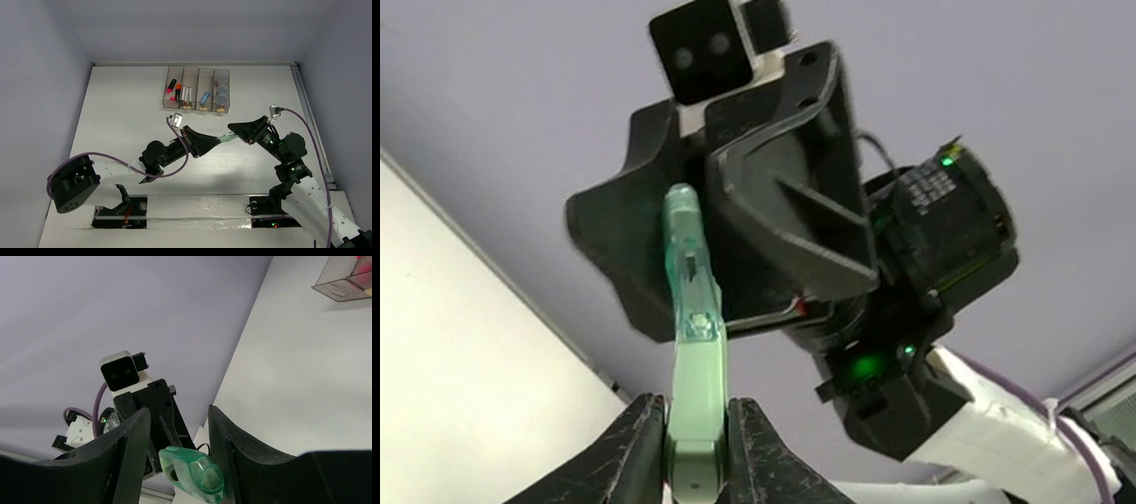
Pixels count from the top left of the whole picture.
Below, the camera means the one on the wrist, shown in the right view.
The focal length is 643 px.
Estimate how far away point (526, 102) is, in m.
0.639
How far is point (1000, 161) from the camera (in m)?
0.622
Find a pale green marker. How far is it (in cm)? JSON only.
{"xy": [701, 345], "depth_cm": 15.6}
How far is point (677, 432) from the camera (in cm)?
13.5
